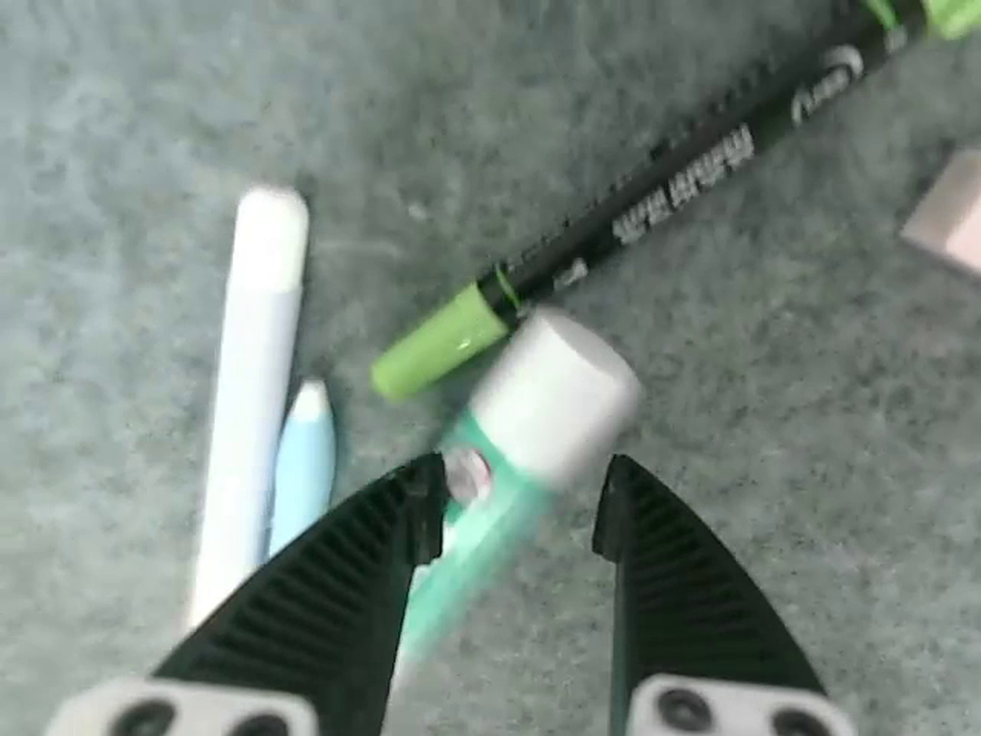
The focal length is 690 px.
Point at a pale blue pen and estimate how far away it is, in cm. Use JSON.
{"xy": [302, 462], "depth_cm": 12.3}
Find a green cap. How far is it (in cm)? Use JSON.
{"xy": [442, 342], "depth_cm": 10.9}
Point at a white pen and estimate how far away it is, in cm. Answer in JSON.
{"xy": [253, 399], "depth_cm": 11.6}
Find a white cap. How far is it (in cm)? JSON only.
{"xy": [544, 402], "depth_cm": 10.3}
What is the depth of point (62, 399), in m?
0.127
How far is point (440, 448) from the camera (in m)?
0.124
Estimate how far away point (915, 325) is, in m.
0.114
